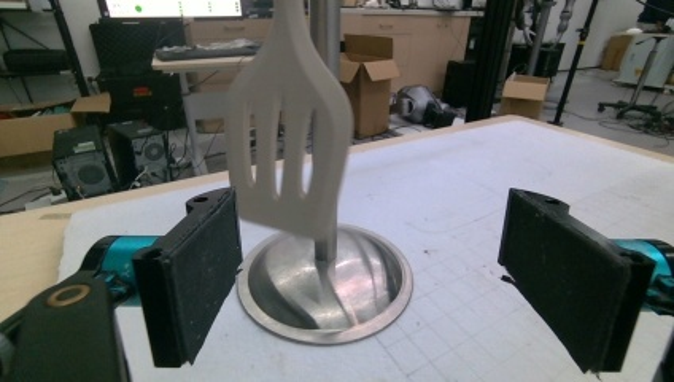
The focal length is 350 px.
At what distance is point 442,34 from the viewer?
325.8 centimetres

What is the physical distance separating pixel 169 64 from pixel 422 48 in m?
2.468

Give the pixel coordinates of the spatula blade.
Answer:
(288, 136)

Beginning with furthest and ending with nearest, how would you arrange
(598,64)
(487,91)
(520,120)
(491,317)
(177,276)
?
1. (598,64)
2. (487,91)
3. (520,120)
4. (491,317)
5. (177,276)

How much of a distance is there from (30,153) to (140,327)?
2453mm

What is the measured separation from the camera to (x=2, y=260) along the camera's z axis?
31.9 centimetres

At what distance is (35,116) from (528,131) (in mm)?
2494

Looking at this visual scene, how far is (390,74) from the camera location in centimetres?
232.5

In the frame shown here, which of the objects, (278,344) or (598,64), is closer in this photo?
(278,344)

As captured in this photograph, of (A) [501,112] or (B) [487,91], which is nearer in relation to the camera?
(B) [487,91]

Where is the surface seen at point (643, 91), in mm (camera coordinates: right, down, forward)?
(3185, -1033, 3570)

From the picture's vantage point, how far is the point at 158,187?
45.5cm

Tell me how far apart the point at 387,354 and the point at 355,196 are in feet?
0.720

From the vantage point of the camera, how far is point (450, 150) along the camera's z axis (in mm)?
568

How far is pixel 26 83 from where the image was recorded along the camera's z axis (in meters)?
2.402

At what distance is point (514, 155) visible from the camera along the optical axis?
553mm

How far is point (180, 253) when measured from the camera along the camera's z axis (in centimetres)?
6.3

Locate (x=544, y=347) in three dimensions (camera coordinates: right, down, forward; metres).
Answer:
(0.144, 0.109, 0.237)
